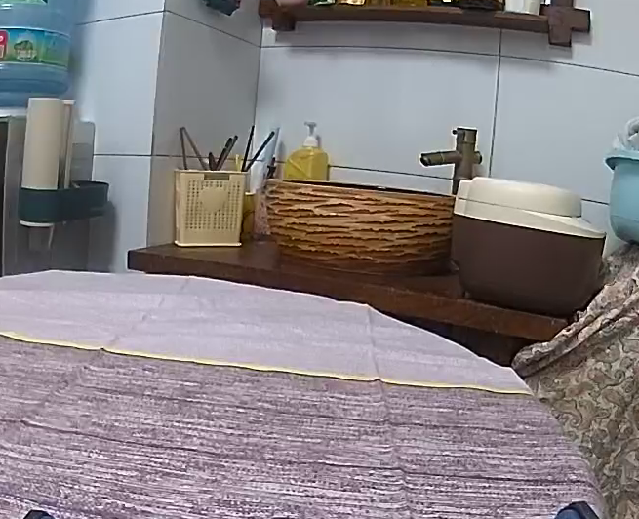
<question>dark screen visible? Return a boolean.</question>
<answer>false</answer>
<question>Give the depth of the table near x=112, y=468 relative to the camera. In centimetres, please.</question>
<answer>The depth of the table near x=112, y=468 is 32 centimeters.</answer>
